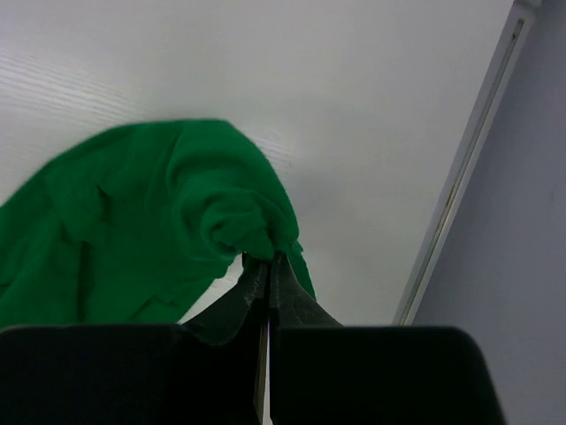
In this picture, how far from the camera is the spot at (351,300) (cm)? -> Its depth is about 40.1 cm.
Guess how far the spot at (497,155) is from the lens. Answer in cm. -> Roughly 40.8 cm from the viewpoint.
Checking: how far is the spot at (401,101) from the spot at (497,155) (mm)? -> ~141 mm
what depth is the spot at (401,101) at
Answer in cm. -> Roughly 37.3 cm from the viewpoint.
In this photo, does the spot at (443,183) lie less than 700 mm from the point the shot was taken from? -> yes
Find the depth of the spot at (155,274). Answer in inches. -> 12.0 in.
